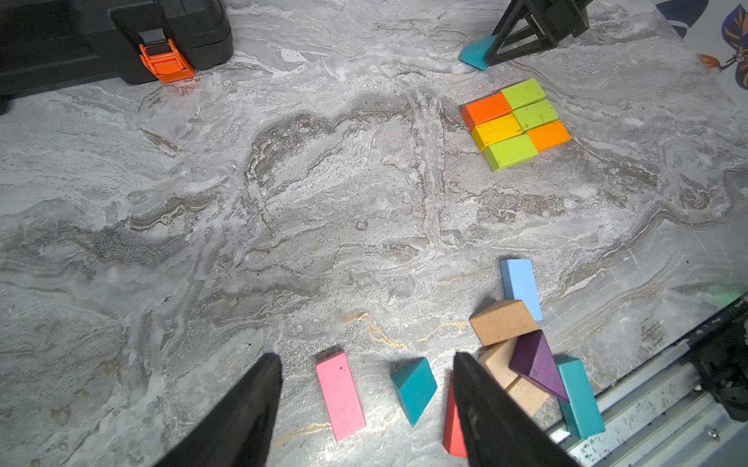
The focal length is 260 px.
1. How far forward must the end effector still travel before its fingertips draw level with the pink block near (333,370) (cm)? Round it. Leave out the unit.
9
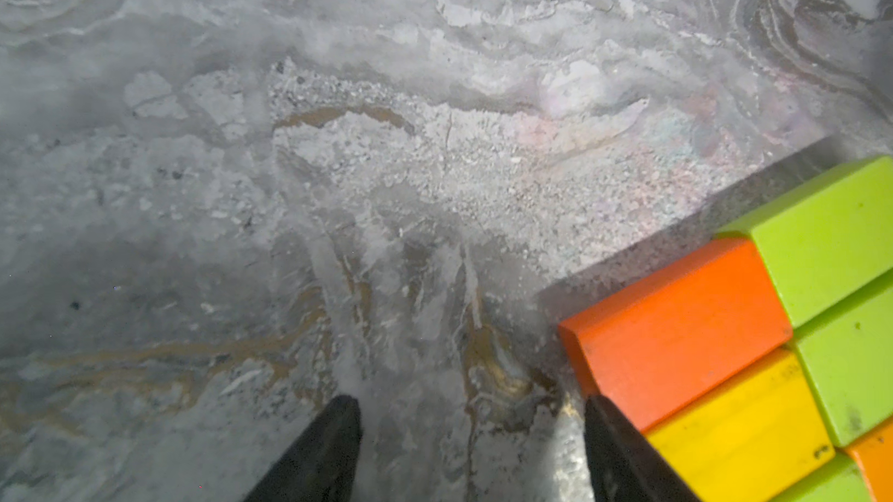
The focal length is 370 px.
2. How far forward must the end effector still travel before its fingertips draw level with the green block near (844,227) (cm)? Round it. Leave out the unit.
3
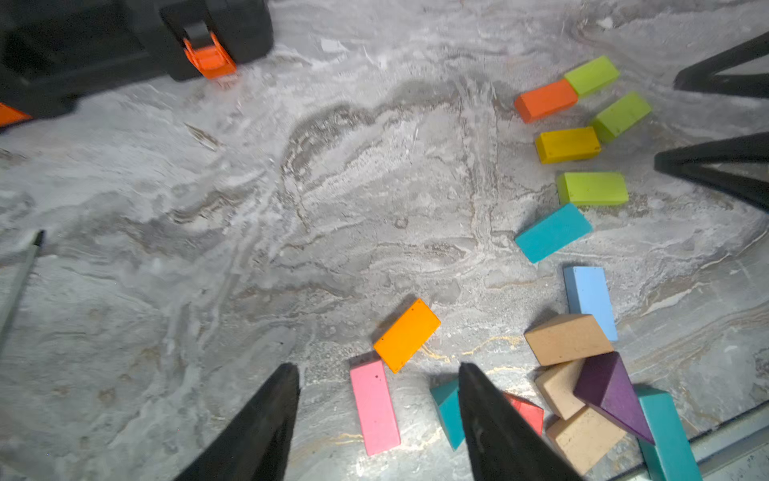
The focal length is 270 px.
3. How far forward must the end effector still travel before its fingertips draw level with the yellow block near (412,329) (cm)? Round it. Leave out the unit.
11
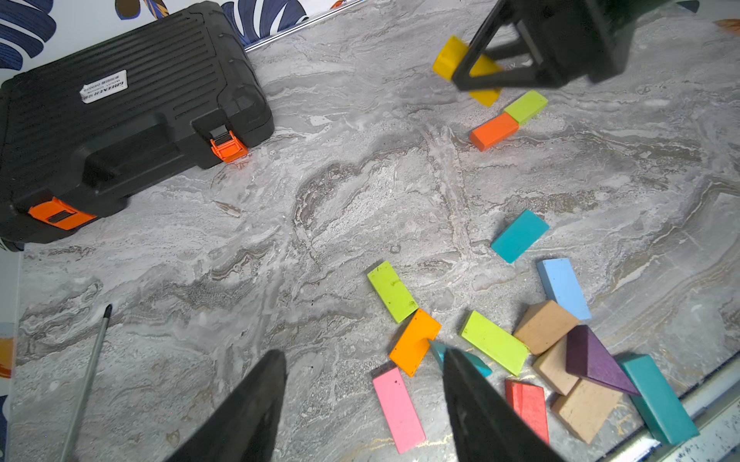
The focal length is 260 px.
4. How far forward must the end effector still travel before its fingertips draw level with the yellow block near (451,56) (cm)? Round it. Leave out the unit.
20
